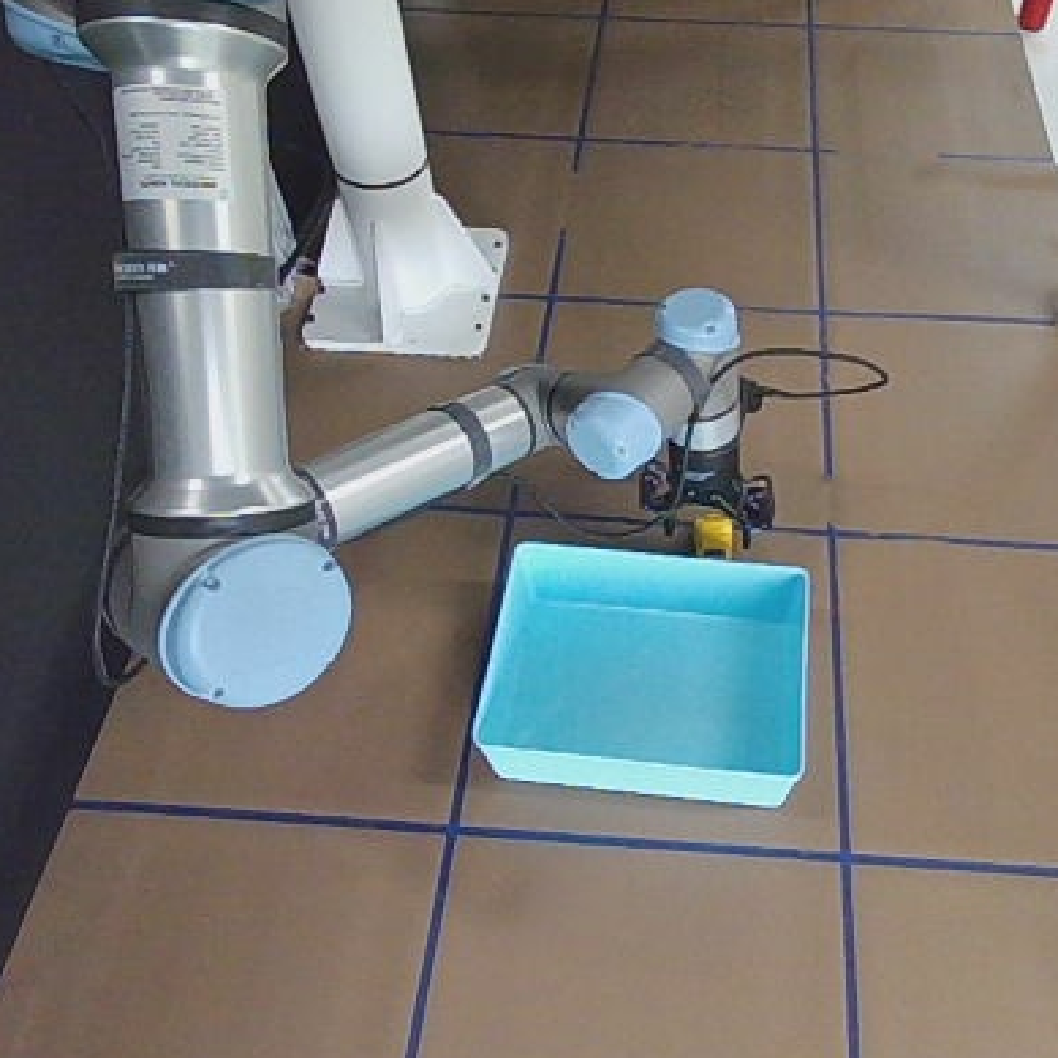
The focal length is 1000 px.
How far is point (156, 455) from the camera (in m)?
0.624
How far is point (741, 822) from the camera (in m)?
1.028
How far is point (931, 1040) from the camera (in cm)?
91.2
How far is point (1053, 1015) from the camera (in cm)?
92.3
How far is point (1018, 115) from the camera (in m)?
1.768
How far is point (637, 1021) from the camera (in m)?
0.920
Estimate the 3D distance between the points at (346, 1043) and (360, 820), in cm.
20.9
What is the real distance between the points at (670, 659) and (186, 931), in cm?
55.3
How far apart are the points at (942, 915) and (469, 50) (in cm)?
168.7
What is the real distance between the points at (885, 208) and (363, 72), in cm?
85.1
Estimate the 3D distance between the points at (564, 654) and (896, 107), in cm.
122.8
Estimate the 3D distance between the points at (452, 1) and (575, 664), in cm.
150.6
